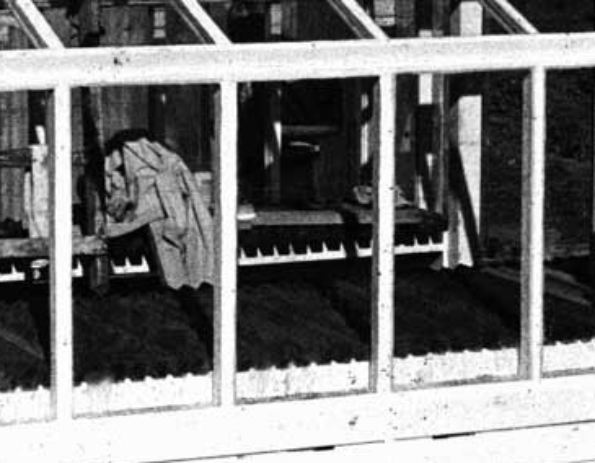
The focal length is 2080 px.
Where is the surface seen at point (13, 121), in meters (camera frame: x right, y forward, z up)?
(-1.55, 11.32, 0.60)

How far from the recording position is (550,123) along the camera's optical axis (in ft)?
70.1

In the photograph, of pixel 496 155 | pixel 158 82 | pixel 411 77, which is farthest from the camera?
pixel 496 155

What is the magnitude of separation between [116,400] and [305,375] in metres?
0.69

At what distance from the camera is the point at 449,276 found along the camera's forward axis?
28.4 feet

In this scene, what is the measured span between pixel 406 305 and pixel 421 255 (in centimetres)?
188

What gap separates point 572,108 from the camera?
874 inches

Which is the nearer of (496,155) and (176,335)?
(176,335)

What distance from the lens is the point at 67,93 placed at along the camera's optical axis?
6753mm

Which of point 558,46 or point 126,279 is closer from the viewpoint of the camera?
point 558,46

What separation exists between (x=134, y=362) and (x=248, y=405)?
0.41m

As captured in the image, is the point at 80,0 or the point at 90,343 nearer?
the point at 90,343

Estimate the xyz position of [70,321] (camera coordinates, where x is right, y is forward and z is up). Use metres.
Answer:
(-0.75, 6.87, -0.30)

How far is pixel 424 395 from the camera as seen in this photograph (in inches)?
289

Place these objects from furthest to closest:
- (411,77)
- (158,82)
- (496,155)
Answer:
(496,155), (411,77), (158,82)

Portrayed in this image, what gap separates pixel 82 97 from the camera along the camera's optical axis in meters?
10.1

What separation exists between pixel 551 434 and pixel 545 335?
441 millimetres

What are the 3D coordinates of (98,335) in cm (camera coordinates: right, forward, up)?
(-71, 745, -37)

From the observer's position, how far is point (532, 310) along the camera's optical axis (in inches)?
295

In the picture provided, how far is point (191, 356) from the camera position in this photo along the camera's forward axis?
723cm

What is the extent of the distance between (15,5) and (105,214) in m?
2.17

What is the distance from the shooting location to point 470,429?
7.39 meters

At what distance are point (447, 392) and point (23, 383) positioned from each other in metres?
1.51
